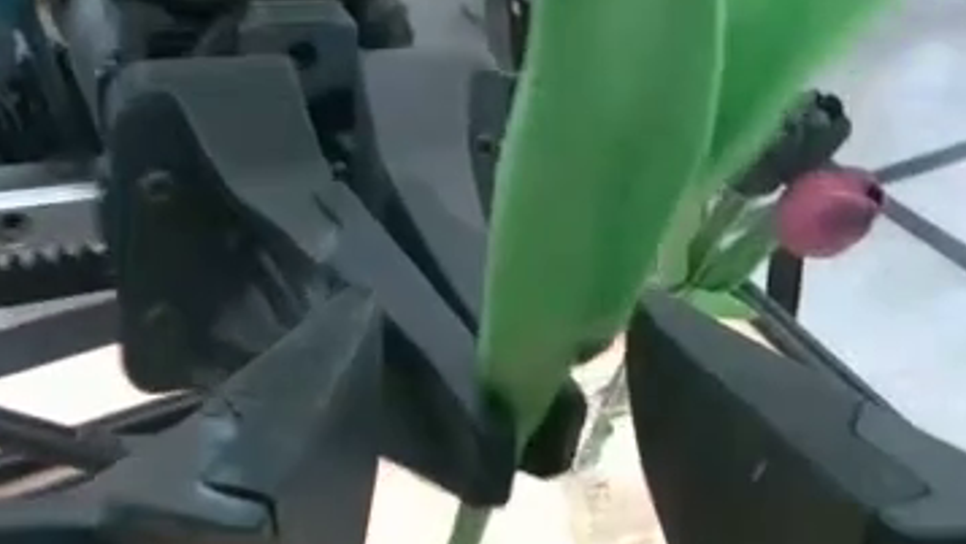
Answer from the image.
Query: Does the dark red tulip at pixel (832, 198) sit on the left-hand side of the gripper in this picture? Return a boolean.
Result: False
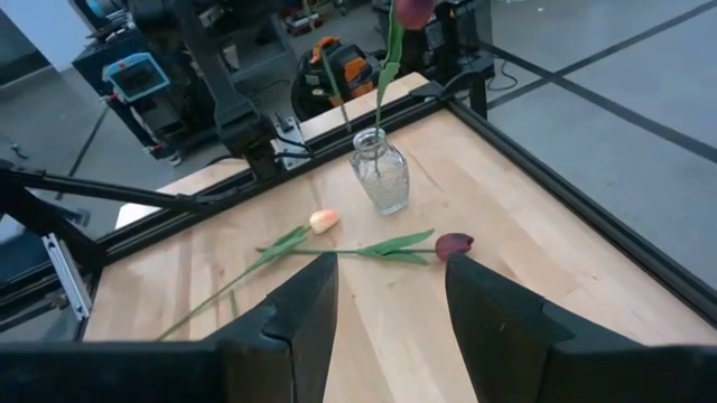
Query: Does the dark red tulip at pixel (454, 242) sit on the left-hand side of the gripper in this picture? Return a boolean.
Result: False
